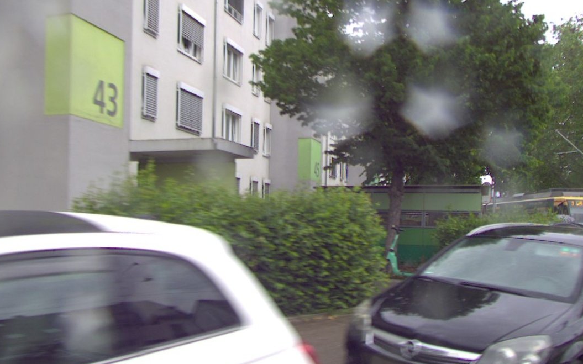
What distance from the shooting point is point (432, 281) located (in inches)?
185

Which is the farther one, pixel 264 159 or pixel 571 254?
pixel 264 159

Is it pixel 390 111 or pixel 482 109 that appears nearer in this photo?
pixel 482 109

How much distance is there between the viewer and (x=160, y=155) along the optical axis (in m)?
14.2

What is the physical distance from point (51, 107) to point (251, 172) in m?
14.8

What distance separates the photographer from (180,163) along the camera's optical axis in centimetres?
1428

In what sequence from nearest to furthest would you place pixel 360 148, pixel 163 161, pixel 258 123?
pixel 360 148
pixel 163 161
pixel 258 123

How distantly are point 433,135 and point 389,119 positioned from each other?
44.3 inches

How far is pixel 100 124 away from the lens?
1207 centimetres

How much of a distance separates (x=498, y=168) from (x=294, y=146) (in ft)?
36.1

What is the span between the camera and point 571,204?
29.0 metres

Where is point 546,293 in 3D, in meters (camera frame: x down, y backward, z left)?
(0.82, -4.26, -1.95)

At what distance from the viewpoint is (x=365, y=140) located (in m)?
14.0

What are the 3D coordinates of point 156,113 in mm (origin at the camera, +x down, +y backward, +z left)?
(-2152, -17991, 4434)

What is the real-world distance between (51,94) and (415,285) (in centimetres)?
936

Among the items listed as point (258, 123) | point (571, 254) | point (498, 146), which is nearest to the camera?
point (571, 254)

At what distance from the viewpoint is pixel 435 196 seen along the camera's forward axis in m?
16.0

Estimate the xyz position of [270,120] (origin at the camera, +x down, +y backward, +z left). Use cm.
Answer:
(-299, -2803, 108)

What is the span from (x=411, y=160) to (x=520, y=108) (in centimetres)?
279

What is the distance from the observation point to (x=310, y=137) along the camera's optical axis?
27175mm

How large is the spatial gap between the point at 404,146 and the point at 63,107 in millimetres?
7543

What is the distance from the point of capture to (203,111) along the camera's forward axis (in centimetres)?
2121

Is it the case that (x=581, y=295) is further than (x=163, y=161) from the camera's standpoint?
No
